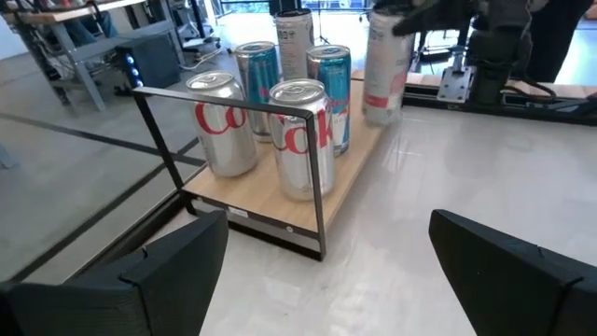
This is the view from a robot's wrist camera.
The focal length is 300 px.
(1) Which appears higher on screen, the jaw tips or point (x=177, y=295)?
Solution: The jaw tips.
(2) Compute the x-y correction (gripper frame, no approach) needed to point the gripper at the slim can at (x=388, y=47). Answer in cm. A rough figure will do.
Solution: Right: 9cm and up: 7cm.
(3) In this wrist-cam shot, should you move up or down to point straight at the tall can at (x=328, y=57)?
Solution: Up.
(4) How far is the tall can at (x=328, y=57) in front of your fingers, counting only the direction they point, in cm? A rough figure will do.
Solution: 26cm.
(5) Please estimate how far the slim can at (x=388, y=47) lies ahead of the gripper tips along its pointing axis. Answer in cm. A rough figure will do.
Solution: 30cm.
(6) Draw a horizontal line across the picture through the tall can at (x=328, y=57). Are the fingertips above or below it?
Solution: Below.
